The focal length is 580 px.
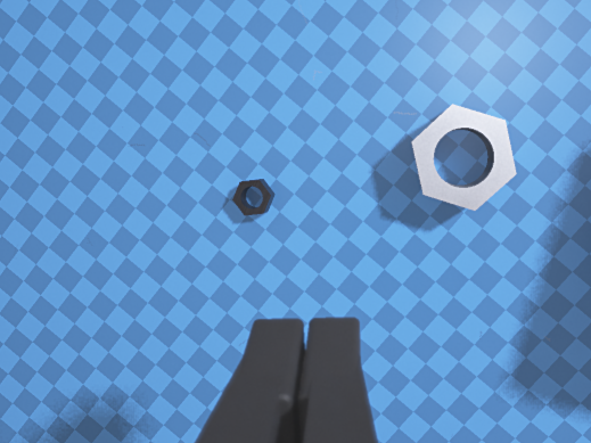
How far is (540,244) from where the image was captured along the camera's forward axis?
204 mm

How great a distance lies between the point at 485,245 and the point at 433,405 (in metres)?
0.07

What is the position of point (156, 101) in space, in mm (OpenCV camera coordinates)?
(-52, -46, 227)

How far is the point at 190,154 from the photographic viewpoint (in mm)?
226

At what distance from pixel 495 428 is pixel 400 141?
0.12m

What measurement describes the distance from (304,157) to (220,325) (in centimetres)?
7.4

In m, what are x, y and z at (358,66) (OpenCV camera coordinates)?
(0.023, -0.057, 0.210)

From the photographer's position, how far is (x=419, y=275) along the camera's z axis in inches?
8.43

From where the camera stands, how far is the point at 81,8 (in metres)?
0.23

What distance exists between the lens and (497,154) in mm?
187

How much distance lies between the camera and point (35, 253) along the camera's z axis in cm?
24.4

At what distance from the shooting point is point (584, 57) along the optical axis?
193 millimetres

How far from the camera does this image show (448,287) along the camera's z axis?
213mm
